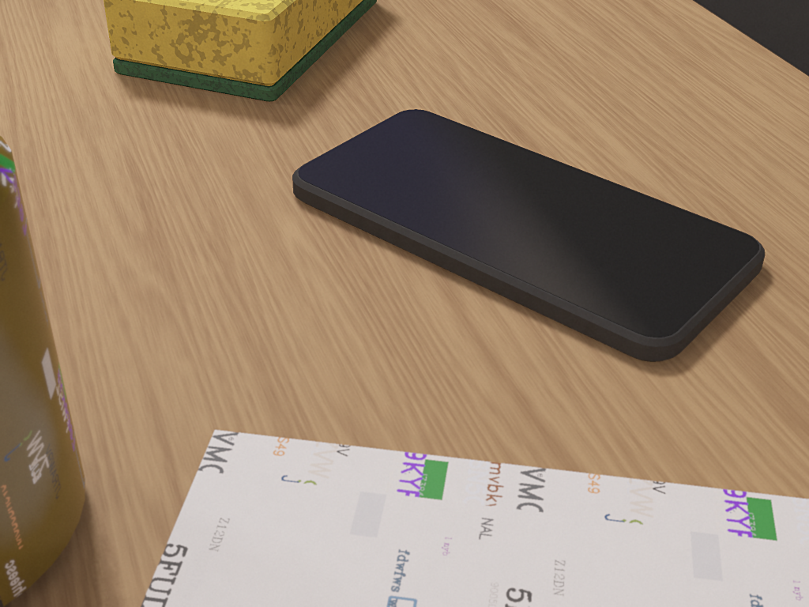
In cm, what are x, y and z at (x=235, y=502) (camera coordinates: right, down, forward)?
(-3.9, 4.6, 25.8)

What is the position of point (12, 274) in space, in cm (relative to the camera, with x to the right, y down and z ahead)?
(-7.1, -0.5, 20.2)

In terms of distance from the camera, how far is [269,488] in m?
0.262

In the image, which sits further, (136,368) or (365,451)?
(136,368)

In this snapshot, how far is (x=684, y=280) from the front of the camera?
31.8 cm

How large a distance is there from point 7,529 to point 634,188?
235mm

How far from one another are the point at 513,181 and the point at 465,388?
95 mm

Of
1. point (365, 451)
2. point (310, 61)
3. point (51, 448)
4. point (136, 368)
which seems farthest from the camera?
point (310, 61)

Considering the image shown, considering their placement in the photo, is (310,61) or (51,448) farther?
(310,61)

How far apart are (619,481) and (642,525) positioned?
0.014 meters

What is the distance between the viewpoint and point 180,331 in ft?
1.016

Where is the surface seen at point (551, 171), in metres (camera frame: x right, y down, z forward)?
(0.049, -0.043, 0.367)

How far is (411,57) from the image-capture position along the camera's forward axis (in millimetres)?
457

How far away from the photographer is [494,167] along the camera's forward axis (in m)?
0.368

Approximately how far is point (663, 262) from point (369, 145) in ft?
0.366

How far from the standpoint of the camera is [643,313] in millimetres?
306

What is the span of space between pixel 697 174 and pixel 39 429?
247 mm

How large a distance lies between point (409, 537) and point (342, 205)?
132 millimetres

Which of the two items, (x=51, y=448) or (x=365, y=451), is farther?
(x=365, y=451)

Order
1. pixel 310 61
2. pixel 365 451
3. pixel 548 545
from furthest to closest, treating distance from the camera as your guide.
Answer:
1. pixel 310 61
2. pixel 365 451
3. pixel 548 545

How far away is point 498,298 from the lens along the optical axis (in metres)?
0.324

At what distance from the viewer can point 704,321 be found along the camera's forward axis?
1.012 feet

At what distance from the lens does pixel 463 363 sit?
300mm
